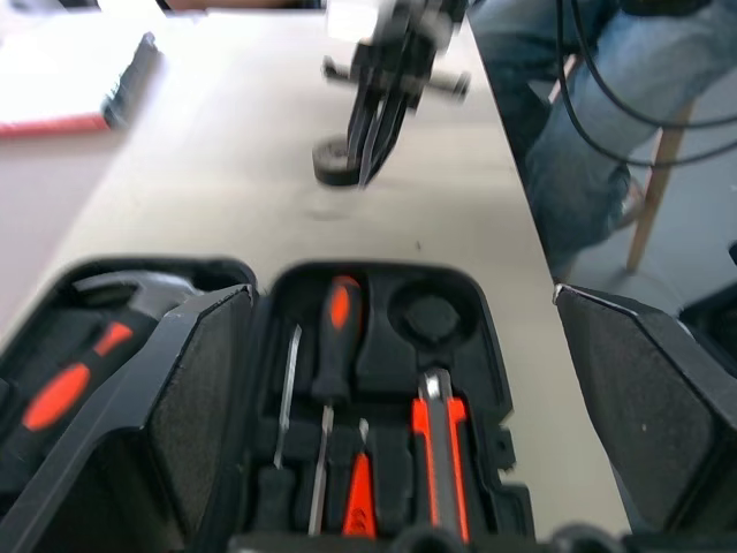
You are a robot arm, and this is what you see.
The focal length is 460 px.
Does pixel (73, 319) sit beyond the 60 centimeters mark from the camera? True or false?

false

Distance of pixel (524, 233) from the lens, in cm? Just the number.

34.5

How far from the camera would you say pixel (364, 411) is, in cm? Just the number.

23.7

Estimate how far from the lens pixel (394, 229) is. Use cm. Just the number.

34.4

Estimate the real-world distance between pixel (364, 411) and pixel (73, 319). Use cm. Just the number.

17.2

Judge whether pixel (380, 330) lies more than 50 centimeters away from the camera. True or false?

false

